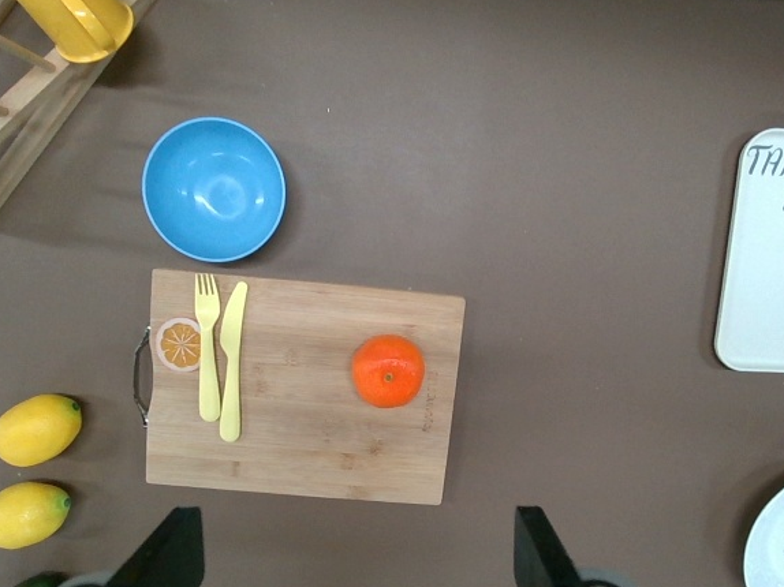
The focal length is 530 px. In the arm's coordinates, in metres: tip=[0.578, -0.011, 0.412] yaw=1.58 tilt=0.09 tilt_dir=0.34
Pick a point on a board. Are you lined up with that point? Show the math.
Board: pixel (306, 387)
Where the gripper would land: (372, 311)
Gap right in the image ≈ -0.074 m
Gap up in the image ≈ -0.079 m
Image right, in the arm's axes = (cos(yaw), sin(yaw)) = (cos(1.58), sin(1.58)) = (-0.009, 1.000)
Image up, in the arm's axes = (-sin(yaw), cos(yaw)) = (-1.000, -0.009)
Move = gap right * image right + gap up * image up = -0.074 * (-0.009, 1.000) + (-0.079) * (-1.000, -0.009) = (0.080, -0.073) m
New position = tip + move = (0.578, -0.011) + (0.080, -0.073) = (0.658, -0.084) m
Distance to move = sqrt(0.080^2 + (-0.073)^2) = 0.108 m
Lined up (within 0.02 m)? 0.108 >= 0.02, so no
